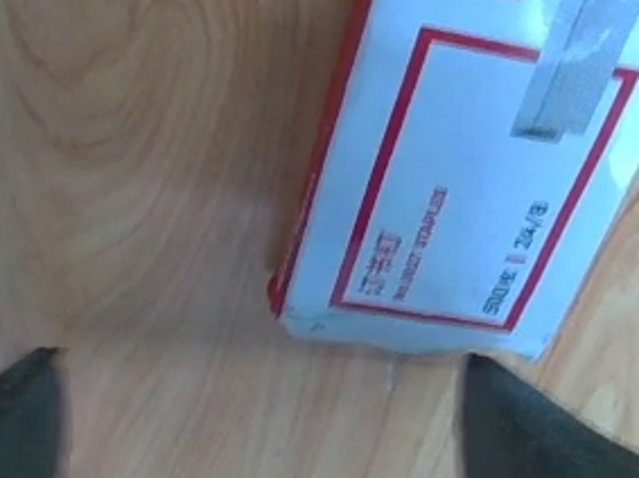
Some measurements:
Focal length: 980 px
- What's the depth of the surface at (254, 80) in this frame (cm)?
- Looks like 12.6 cm.
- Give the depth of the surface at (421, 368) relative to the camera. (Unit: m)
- The depth is 0.158 m.
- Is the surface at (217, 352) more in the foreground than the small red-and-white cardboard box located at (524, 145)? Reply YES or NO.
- NO
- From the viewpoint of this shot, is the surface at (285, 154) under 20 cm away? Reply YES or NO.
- YES
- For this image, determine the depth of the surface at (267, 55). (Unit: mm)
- About 124 mm from the camera.
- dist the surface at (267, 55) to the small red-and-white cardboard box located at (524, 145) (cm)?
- I get 3.4 cm.
